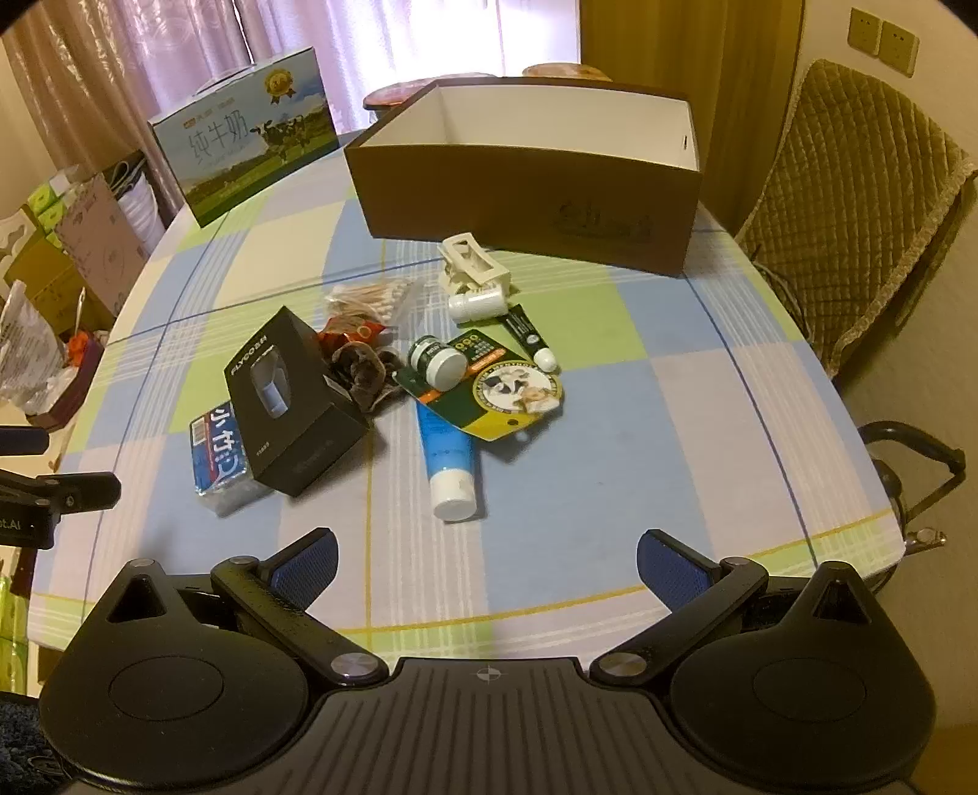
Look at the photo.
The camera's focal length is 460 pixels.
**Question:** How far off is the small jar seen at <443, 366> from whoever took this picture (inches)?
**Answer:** 12.6 in.

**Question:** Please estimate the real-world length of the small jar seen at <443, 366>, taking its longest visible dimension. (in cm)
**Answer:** 4.4 cm.

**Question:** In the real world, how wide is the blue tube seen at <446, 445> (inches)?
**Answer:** 1.2 in.

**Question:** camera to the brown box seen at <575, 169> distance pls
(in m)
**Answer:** 0.340 m.

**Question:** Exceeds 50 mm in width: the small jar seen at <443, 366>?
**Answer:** No.

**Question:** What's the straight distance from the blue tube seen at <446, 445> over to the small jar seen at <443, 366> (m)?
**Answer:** 0.058 m.

